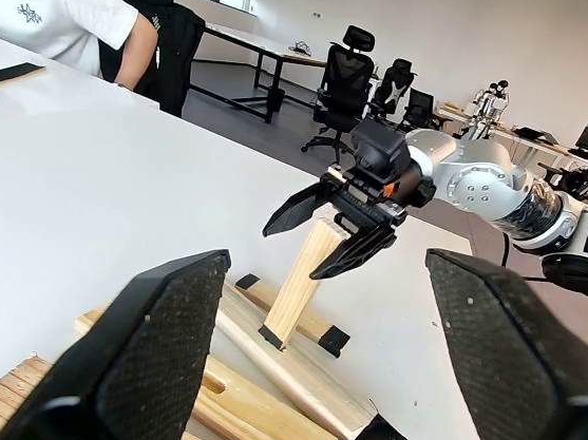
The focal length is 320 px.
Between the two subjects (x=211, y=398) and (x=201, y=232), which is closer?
(x=211, y=398)

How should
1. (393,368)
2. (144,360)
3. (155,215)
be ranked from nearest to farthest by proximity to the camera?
(144,360)
(393,368)
(155,215)

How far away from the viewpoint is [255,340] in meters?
0.287

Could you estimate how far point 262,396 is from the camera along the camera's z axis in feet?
0.767

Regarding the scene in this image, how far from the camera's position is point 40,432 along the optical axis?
0.045 meters

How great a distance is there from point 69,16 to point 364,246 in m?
1.085

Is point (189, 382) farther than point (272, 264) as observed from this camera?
No

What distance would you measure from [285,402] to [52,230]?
298 millimetres

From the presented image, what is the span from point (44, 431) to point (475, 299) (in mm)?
78

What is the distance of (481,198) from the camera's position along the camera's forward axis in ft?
0.934

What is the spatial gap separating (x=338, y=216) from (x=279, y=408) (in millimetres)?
155

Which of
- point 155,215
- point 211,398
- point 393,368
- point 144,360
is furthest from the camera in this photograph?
point 155,215

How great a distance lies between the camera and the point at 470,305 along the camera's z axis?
0.069 m

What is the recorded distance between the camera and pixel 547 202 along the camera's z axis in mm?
281

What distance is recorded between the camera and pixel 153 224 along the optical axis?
0.405m

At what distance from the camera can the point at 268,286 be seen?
35.9 cm

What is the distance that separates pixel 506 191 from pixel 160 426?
1.012 feet

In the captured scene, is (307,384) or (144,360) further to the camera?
(307,384)

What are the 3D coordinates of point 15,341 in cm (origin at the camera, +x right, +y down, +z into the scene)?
(-20.7, 9.1, 24.9)

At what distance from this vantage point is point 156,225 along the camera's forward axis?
0.407 metres

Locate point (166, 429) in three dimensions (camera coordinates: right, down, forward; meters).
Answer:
(-0.026, 0.042, 0.065)

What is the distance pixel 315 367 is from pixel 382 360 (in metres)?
0.085

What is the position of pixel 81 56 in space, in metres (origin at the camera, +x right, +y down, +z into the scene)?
(-0.612, -0.472, 1.000)
